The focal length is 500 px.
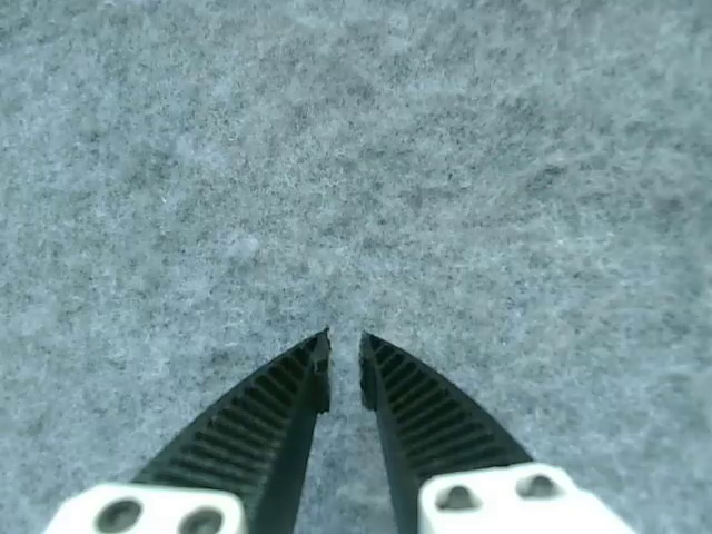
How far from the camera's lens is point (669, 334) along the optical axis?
117 millimetres

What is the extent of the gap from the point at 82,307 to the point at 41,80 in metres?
0.079

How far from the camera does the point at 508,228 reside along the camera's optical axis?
12.7cm

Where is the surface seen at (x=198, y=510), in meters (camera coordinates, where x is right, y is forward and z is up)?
(-0.022, 0.072, -0.035)

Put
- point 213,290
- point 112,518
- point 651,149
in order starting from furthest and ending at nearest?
1. point 213,290
2. point 651,149
3. point 112,518

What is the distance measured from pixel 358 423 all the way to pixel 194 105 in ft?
0.347

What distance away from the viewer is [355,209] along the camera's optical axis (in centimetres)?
13.9

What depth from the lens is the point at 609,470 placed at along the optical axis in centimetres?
11.9

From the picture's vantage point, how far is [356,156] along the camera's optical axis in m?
0.139

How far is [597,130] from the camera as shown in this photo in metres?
0.123

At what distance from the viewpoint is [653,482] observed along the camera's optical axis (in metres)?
0.116

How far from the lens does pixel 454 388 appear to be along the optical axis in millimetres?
105

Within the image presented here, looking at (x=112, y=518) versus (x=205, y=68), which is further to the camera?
(x=205, y=68)

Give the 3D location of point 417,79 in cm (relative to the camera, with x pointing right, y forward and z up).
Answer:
(1.7, 13.6, 5.1)

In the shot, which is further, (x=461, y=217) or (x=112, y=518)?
(x=461, y=217)

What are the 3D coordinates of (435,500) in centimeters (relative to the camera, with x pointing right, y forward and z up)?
(1.2, 7.4, -3.4)

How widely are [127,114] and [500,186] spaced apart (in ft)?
0.383

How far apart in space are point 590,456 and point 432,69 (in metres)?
0.105

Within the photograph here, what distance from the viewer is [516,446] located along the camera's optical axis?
0.087m

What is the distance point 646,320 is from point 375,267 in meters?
0.067

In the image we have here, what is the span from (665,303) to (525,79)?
0.064 m

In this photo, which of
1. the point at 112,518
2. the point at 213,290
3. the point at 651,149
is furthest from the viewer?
the point at 213,290

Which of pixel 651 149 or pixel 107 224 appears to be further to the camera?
pixel 107 224
